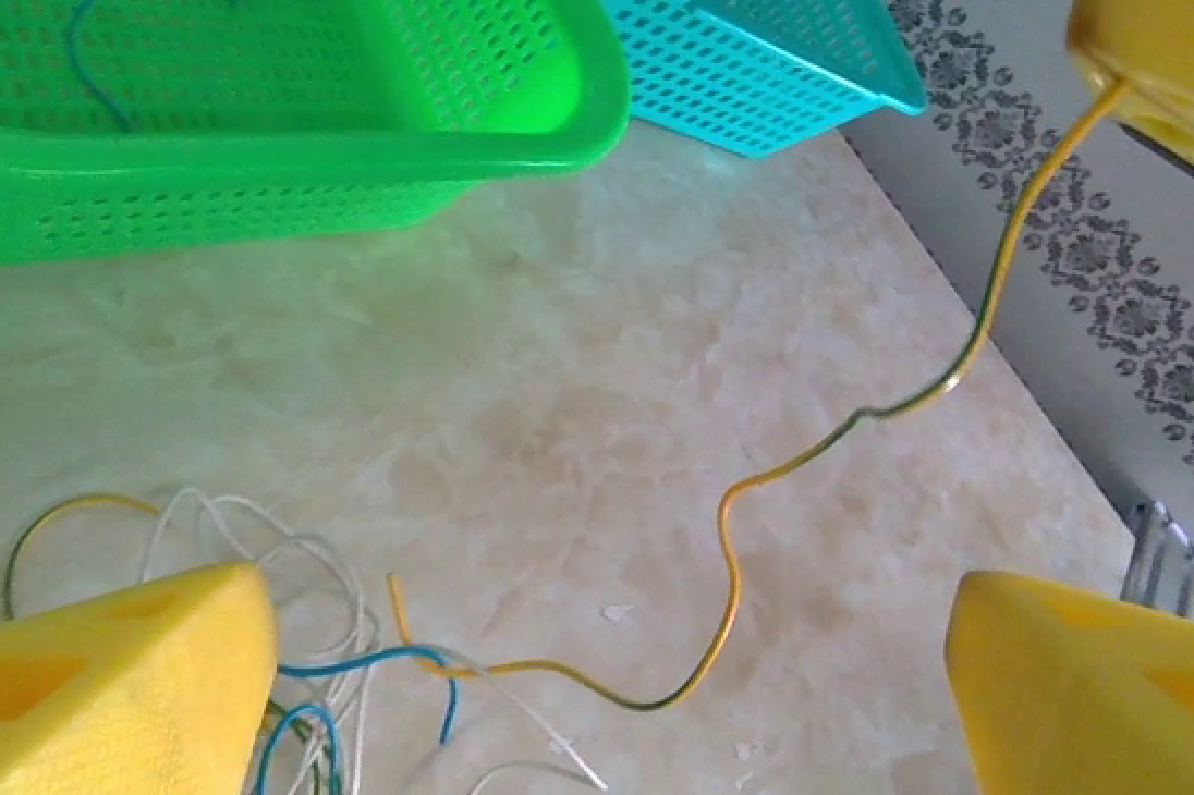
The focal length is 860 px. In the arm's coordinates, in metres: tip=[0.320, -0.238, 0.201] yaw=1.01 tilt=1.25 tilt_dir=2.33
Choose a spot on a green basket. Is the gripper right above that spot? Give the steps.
Green basket: pixel (452, 62)
Going straight down, the gripper lands: below the picture
Gap right in the picture ≈ 0.015 m
Gap up in the picture ≈ 0.283 m
Picture right, in the arm's axes = (cos(yaw), sin(yaw)) = (cos(1.01), sin(1.01)) = (0.532, 0.847)
Picture up, in the arm's axes = (-sin(yaw), cos(yaw)) = (-0.847, 0.532)
Move = gap right * picture right + gap up * picture up = 0.015 * (0.532, 0.847) + 0.283 * (-0.847, 0.532) = (-0.232, 0.163) m
Goal = tip + move = (0.320, -0.238) + (-0.232, 0.163) = (0.088, -0.075) m
Distance to move = sqrt((-0.232)^2 + 0.163^2) = 0.284 m
Lined up (within 0.02 m)? 0.284 >= 0.02, so no
